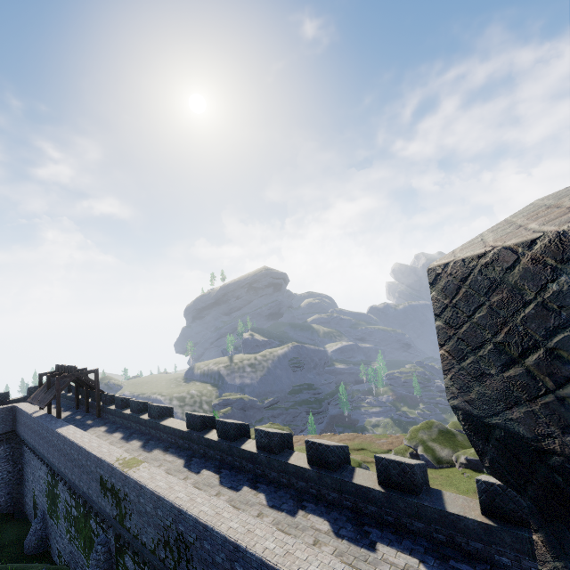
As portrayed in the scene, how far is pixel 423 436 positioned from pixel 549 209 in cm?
5081

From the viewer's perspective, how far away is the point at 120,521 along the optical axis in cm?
1312

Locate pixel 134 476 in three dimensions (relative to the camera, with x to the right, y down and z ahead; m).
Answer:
(-6.61, 8.37, 12.48)

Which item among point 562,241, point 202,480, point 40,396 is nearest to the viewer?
point 562,241

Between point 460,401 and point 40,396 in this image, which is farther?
point 40,396

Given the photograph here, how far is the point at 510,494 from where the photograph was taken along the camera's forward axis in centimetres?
761

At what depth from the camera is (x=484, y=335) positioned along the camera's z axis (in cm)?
194

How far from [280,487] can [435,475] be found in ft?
117

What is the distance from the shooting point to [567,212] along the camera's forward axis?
159 centimetres

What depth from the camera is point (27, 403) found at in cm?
2994

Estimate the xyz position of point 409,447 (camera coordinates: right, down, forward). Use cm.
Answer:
(1960, 2565, 4497)

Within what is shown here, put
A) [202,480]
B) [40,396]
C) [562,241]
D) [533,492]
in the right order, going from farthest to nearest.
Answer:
[40,396] → [202,480] → [533,492] → [562,241]

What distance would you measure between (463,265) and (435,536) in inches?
413

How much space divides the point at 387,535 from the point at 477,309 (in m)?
10.6

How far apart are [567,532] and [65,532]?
30.0 m

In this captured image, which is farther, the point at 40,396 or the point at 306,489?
the point at 40,396

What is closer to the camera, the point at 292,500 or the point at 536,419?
the point at 536,419

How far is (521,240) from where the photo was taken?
1617mm

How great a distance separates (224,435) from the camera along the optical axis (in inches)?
593

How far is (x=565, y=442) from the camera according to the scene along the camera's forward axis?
147 cm

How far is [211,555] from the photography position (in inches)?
348

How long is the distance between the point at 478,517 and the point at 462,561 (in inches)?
48.7

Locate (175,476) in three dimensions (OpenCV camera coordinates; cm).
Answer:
(-542, 941, 1404)
